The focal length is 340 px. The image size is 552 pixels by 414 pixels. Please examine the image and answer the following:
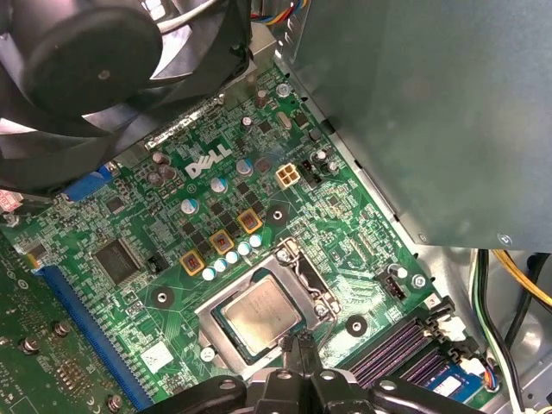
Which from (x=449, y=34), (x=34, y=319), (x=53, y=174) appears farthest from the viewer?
(x=34, y=319)

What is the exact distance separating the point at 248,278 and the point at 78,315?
8.6cm

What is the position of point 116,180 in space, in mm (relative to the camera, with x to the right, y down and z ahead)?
(-86, -16, 182)

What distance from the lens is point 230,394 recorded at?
0.096 meters

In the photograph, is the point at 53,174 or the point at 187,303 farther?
the point at 187,303

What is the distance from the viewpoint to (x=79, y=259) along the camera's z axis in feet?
0.583

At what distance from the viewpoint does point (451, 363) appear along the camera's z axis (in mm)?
180

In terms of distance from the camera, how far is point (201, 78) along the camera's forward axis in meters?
0.131

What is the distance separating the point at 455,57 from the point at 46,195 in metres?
0.144

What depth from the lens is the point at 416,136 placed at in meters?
0.139

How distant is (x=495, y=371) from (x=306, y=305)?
113 mm

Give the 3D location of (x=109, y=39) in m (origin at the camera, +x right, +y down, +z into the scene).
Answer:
(-0.040, -0.041, 0.080)

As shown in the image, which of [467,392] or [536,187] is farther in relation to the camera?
[467,392]

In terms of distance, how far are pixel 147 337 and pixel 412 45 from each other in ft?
0.584

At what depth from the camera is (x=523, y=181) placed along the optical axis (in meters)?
0.105

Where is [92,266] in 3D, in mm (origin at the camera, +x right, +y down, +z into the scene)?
(-97, 29, 178)

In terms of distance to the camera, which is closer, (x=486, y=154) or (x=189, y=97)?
(x=486, y=154)

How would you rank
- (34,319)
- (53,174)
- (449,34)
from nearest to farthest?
(449,34)
(53,174)
(34,319)

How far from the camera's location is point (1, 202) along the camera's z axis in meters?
0.152

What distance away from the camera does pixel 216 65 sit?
128mm

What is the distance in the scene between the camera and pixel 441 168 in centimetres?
13.7

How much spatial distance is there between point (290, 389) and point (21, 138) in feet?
0.383

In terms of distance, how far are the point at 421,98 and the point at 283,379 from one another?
0.350 feet
